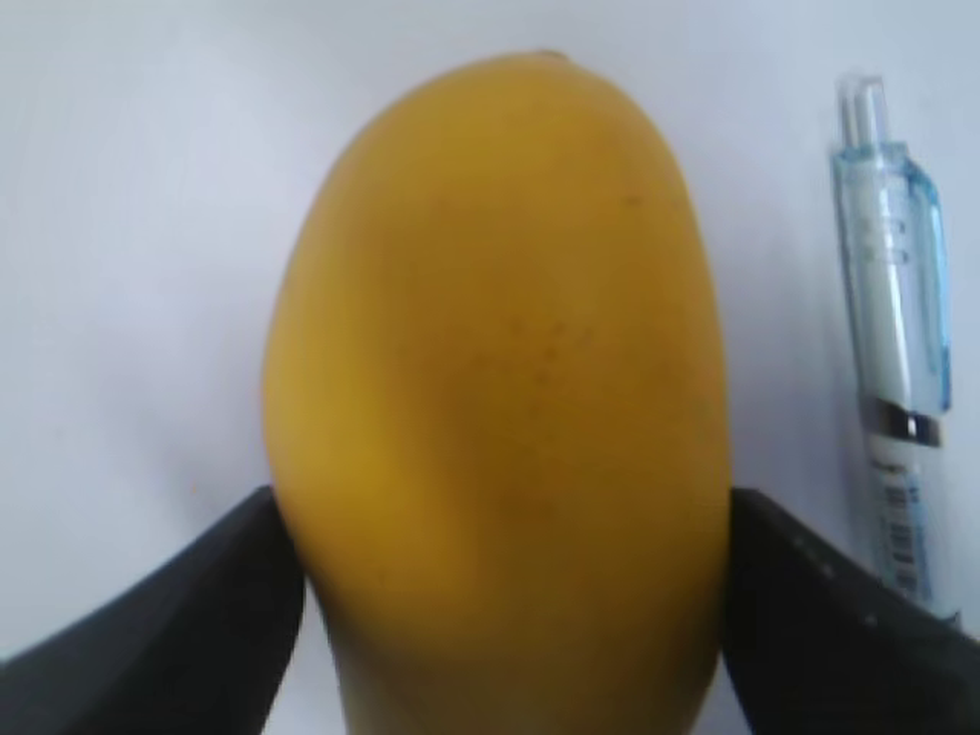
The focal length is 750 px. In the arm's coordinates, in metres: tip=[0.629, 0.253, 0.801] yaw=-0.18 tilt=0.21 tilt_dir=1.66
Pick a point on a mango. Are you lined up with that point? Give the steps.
Mango: at (498, 398)
Going straight down, the gripper lands at: (507, 562)
Error right in the image ≈ 0.001 m
Error up in the image ≈ 0.036 m
Image right, in the arm's axes = (cos(yaw), sin(yaw)) = (cos(-0.18), sin(-0.18)) = (0.984, -0.179)
Image up, in the arm's axes = (-sin(yaw), cos(yaw)) = (0.179, 0.984)
Move = error right × image right + error up × image up = 0.001 × (0.984, -0.179) + 0.036 × (0.179, 0.984) = (0.007, 0.035) m
Target = tip + move = (0.629, 0.253) + (0.007, 0.035) = (0.636, 0.288) m
Length of the move = √(0.007² + 0.035²) = 0.036 m
Lined up (within 0.02 m)? 0.036 ≥ 0.02, so no
